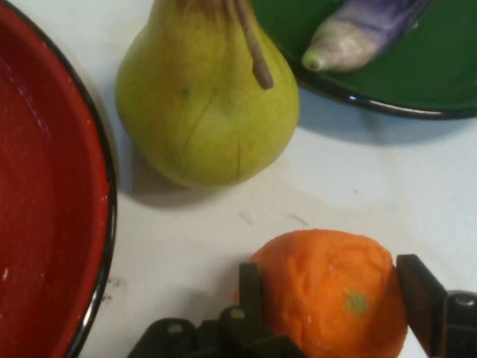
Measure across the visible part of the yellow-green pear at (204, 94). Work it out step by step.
Actual span: about 7.3 cm
Opposite edges: (152, 6), (253, 176)
Apparent span = sqrt((253 - 152)^2 + (176 - 6)^2) = 198 px
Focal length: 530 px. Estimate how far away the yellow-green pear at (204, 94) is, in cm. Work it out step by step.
Depth = focal length * actual span / apparent span = 530 * 7.3 / 198 = 19.5 cm
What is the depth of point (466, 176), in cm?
27.8
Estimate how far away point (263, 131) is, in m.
0.198
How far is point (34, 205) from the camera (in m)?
0.217
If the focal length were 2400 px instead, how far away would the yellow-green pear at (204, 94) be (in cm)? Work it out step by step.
Depth = focal length * actual span / apparent span = 2400 * 7.3 / 198 = 88.5 cm
